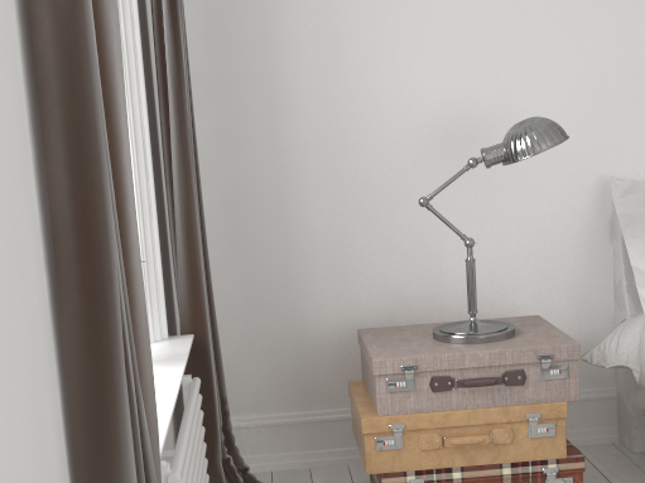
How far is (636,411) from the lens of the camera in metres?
4.00

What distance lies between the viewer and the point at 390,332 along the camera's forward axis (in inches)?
151

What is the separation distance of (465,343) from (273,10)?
1.38 meters

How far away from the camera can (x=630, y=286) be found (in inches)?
160

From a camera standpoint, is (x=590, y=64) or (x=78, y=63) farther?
(x=590, y=64)

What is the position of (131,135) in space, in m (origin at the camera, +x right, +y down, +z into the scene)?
(-0.55, -0.30, 3.22)

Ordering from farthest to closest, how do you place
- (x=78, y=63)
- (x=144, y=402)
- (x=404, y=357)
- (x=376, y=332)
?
(x=376, y=332) > (x=404, y=357) > (x=144, y=402) > (x=78, y=63)

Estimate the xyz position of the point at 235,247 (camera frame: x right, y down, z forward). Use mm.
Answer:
(-319, 24, 4093)

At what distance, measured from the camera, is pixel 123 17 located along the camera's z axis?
3.18 meters

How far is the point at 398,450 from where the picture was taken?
3476 mm

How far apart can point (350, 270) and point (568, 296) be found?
82cm

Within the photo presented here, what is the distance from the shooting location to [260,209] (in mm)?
4082

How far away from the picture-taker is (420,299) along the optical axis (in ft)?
13.6

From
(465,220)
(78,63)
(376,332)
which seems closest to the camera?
(78,63)

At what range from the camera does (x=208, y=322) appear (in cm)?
341

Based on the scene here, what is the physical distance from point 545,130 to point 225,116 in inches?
46.0

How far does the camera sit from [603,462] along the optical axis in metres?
4.02

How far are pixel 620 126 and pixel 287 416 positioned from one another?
1624mm

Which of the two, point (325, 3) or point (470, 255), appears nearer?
point (470, 255)

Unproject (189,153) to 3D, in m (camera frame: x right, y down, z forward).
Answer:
(-0.40, -0.27, 3.38)

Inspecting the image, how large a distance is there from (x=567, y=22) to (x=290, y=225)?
1.23 m

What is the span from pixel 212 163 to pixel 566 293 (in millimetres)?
1394

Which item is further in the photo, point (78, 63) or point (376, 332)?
point (376, 332)
